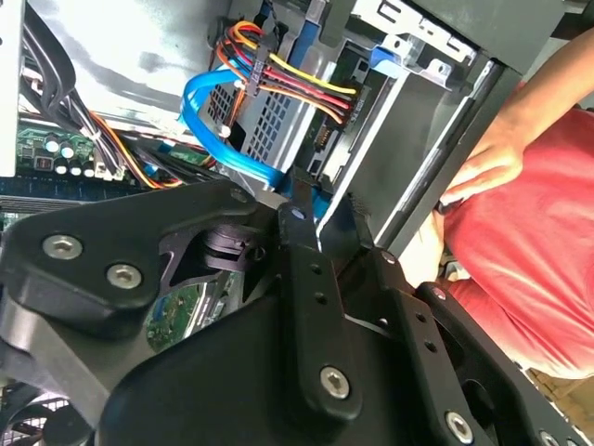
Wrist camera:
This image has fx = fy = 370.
Prompt: Tell me if point 391,161 is nearer to the camera than 10 centimetres.
Response: no

Prompt: Of point 406,309 and point 362,299, which one is farther from the camera?
Response: point 362,299

Prompt: I need the actual distance from point 109,259 to point 477,282, not the on-screen one. Say it as you would aloud.
Response: seventy-nine centimetres

Prompt: What is the distance between the camera and point 477,282? Say it as you would aloud.
Response: seventy-four centimetres

Prompt: quick q: point 109,259 farther from cam than point 272,155?
Response: no

Prompt: i need the depth for point 303,421
Say it as you would aloud.
Response: six centimetres

